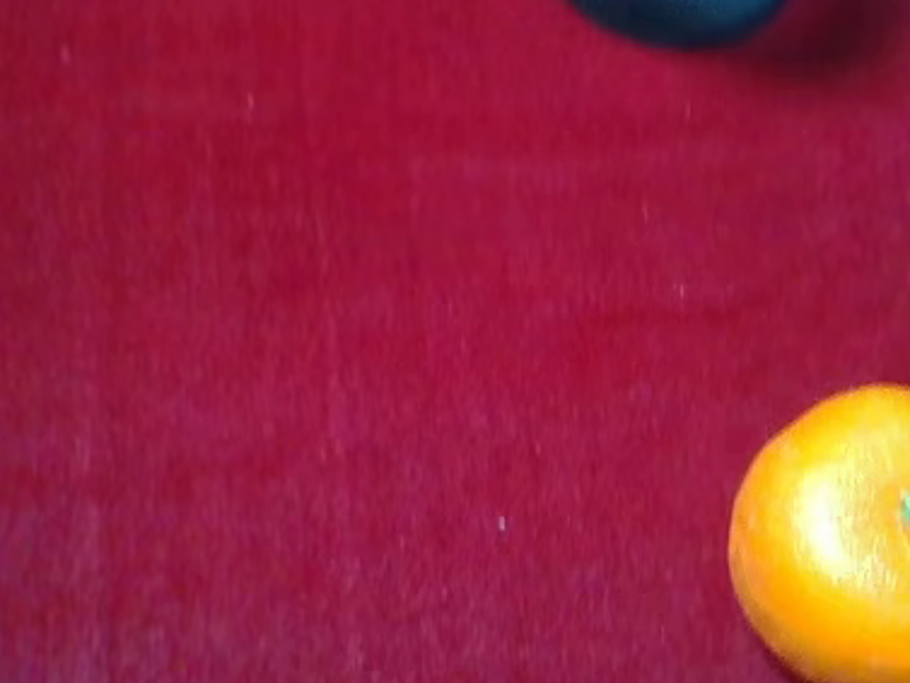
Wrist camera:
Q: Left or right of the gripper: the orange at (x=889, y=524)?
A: right
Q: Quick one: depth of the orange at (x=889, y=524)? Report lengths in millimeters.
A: roughly 327 mm
